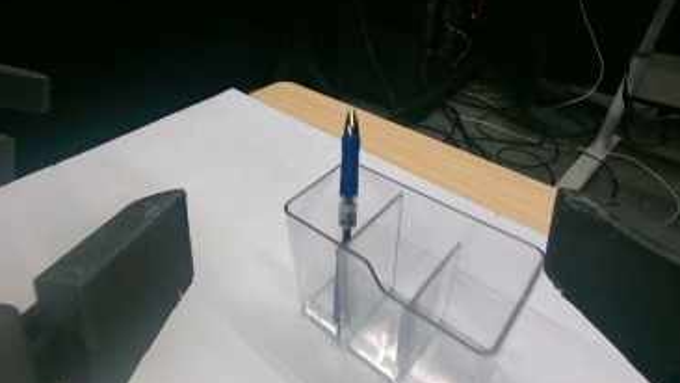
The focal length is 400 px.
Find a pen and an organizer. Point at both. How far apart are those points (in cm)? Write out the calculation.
Pen: pixel (352, 140), depth ~ 24.6 cm
Organizer: pixel (430, 294), depth ~ 21.7 cm
Difference across the image ~ 9.5 cm
Depth difference = 24.6 - 21.7 = 2.9 cm
Total distance = sqrt(difference across the image**2 + depth difference**2) = sqrt(9.5**2 + 2.9**2) = 9.9 cm
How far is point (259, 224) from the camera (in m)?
0.360
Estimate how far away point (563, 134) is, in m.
1.609
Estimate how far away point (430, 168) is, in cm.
44.8
